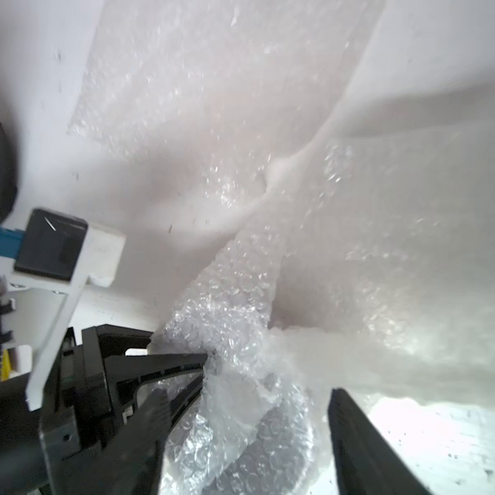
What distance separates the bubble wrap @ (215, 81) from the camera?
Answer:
approx. 0.244 metres
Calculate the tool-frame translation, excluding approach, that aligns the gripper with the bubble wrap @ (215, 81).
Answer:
0.030 metres to the left, then 0.099 metres up
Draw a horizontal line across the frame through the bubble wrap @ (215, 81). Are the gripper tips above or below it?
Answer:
below
